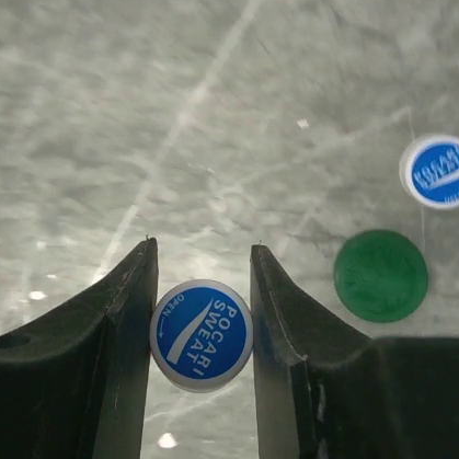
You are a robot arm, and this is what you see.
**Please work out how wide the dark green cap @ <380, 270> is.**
Edge to edge, the dark green cap @ <380, 270> spans 4.0 centimetres.

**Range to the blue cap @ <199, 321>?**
Looking through the camera, the blue cap @ <199, 321> is about 12.6 centimetres away.

